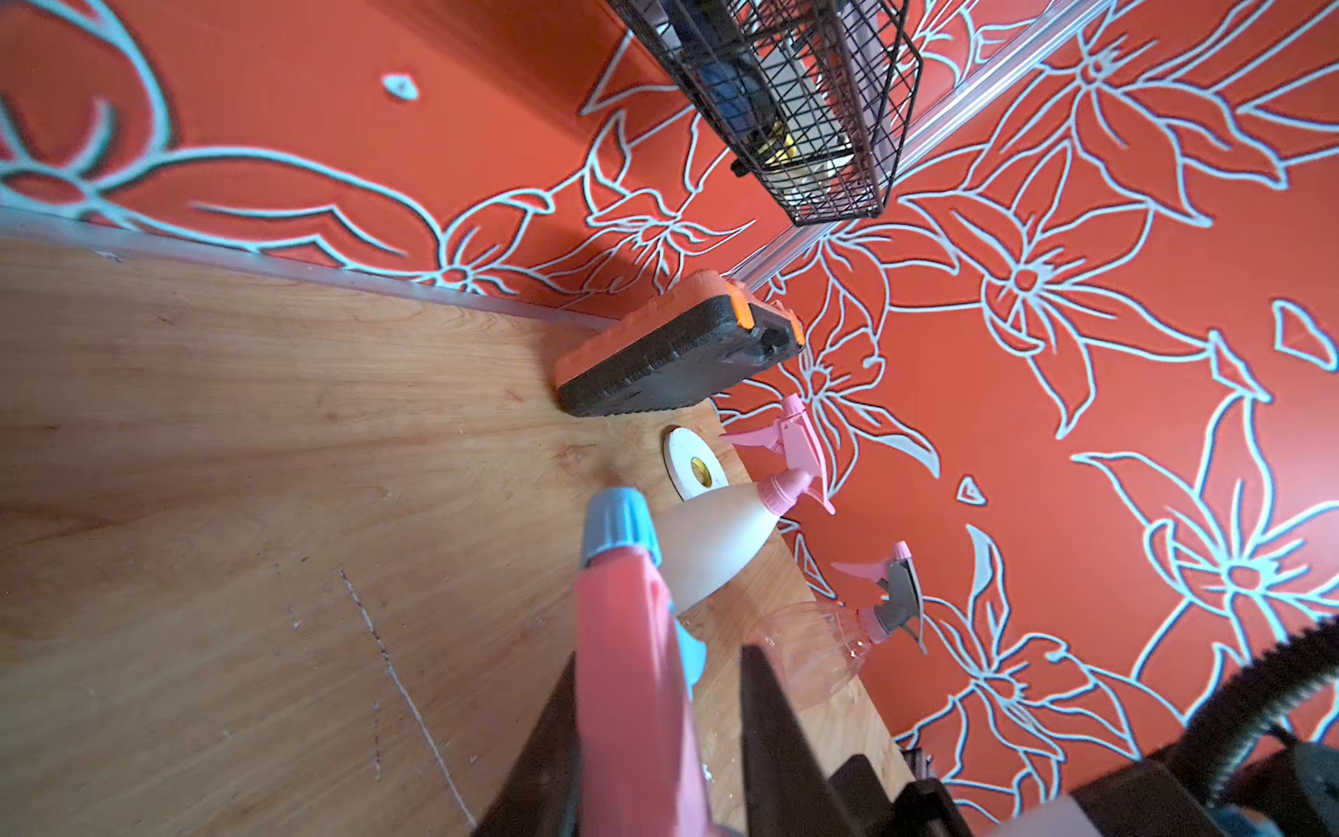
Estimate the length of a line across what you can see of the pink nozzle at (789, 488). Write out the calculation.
Actual size: about 4.3 cm
Opposite edges: (762, 502), (812, 477)
Size in pixels = sqrt((812 - 762)^2 + (502 - 477)^2) = 56 px
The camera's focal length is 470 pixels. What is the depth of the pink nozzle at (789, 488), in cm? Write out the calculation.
Distance = focal length * actual size / size in pixels = 470 * 4.3 / 56 = 36.1 cm
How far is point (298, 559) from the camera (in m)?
0.23
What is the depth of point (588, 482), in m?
0.43
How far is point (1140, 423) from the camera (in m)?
0.58
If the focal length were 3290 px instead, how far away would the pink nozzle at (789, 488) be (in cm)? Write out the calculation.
Distance = focal length * actual size / size in pixels = 3290 * 4.3 / 56 = 252.6 cm
